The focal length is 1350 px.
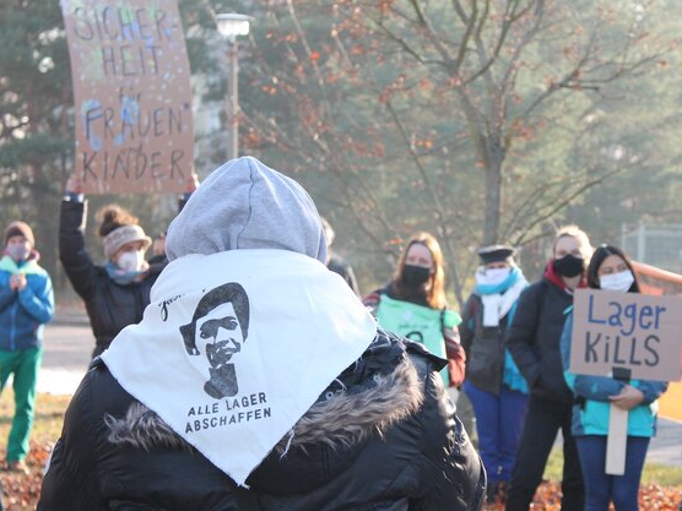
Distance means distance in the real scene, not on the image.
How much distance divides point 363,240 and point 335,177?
22776 millimetres

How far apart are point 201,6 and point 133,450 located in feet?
106

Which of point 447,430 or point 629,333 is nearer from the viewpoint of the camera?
point 447,430

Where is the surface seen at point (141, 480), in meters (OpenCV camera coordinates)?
(-0.35, 0.40, 2.40)

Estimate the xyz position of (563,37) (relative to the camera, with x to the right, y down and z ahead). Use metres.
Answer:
(1.95, -1.92, 11.82)

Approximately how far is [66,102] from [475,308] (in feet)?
90.8

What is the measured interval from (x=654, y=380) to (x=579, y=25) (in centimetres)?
547

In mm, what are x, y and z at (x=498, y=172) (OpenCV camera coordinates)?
(1237, -655, 10596)

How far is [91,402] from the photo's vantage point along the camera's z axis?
2476 mm

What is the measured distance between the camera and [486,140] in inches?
417

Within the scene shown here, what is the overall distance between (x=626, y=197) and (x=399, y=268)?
1262 inches

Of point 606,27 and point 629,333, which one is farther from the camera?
point 606,27

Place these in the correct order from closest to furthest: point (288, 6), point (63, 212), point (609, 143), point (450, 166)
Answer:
point (63, 212)
point (288, 6)
point (450, 166)
point (609, 143)

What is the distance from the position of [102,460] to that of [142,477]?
0.09 m

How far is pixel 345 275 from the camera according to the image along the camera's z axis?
8551mm

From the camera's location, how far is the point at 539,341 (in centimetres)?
797

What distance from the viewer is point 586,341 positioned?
23.1 ft

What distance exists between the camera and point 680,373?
6943 mm

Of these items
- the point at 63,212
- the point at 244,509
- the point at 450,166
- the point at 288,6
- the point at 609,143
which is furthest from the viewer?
the point at 609,143

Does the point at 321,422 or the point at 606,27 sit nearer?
the point at 321,422

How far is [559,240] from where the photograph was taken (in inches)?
316

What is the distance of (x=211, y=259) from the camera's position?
8.41 feet

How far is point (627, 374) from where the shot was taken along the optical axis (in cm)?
701
